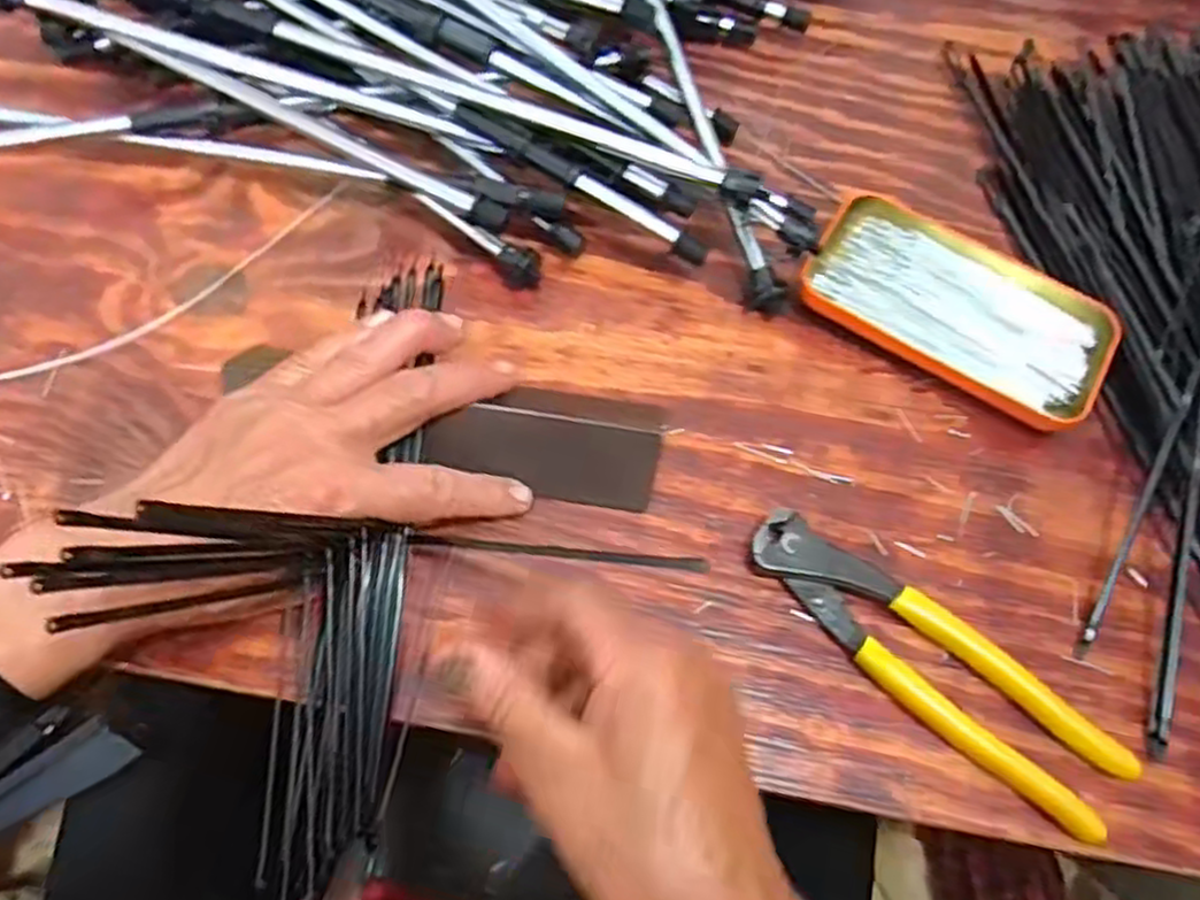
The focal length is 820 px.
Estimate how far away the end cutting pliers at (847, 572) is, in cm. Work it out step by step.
Edges: (747, 556), (1106, 826)
Real size across the view ≈ 18.4 cm
Apparent size = √((1106 - 747)² + (826 - 556)²) = 449 px
Distance = focal length · real size / apparent size = 820 · 18.4 / 449 = 33.6 cm
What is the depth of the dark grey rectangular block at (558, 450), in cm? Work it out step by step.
Edges: (427, 425), (659, 461)
Real size across the view ≈ 10.6 cm
Apparent size = √((659 - 427)² + (461 - 425)²) = 235 px
Distance = focal length · real size / apparent size = 820 · 10.6 / 235 = 37.0 cm
